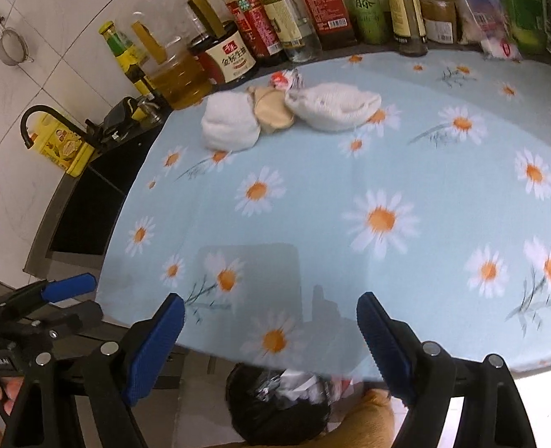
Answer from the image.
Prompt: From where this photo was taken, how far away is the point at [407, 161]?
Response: ~8.5 inches.

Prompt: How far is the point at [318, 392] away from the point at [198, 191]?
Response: ~18.9 inches.

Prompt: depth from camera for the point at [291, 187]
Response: ~10.1 inches.

